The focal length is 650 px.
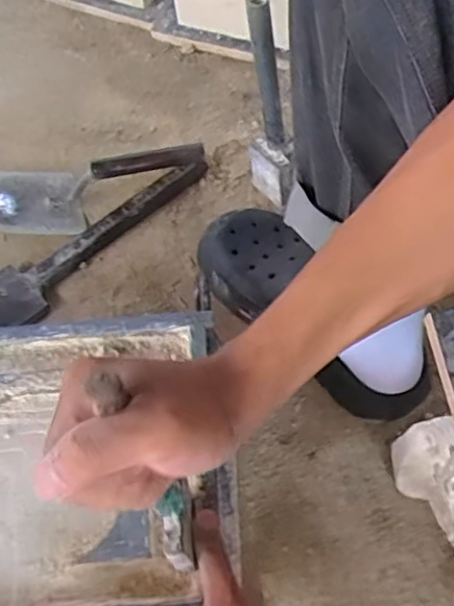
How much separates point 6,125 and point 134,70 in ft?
0.631

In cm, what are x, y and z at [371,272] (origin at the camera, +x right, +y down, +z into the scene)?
(6.9, -1.5, 31.0)

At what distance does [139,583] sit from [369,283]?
0.271 meters

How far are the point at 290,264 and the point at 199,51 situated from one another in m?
0.446

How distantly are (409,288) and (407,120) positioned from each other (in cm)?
13.3

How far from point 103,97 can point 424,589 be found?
69.7 centimetres

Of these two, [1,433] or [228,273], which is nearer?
[1,433]

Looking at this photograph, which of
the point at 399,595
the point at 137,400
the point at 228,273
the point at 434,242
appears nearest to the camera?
the point at 137,400

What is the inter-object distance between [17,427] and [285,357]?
27.8 centimetres

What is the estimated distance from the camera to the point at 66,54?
911mm

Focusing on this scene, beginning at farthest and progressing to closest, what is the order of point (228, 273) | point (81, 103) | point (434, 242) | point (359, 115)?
1. point (81, 103)
2. point (228, 273)
3. point (359, 115)
4. point (434, 242)

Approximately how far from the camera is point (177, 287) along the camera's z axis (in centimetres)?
70.5

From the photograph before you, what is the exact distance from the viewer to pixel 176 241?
739 mm

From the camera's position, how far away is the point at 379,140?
0.461 meters

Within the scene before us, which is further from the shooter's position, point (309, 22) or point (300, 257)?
point (300, 257)

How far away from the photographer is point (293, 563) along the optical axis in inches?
22.28

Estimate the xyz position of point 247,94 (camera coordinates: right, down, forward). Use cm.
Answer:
(2.9, -28.6, 87.1)

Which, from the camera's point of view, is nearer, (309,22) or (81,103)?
(309,22)

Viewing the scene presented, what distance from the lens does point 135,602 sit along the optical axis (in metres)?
0.435

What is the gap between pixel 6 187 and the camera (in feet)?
2.457

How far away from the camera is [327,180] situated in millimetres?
523

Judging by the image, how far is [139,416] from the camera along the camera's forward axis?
264 mm

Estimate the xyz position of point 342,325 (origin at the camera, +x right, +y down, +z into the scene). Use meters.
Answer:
(0.056, 0.011, 0.314)
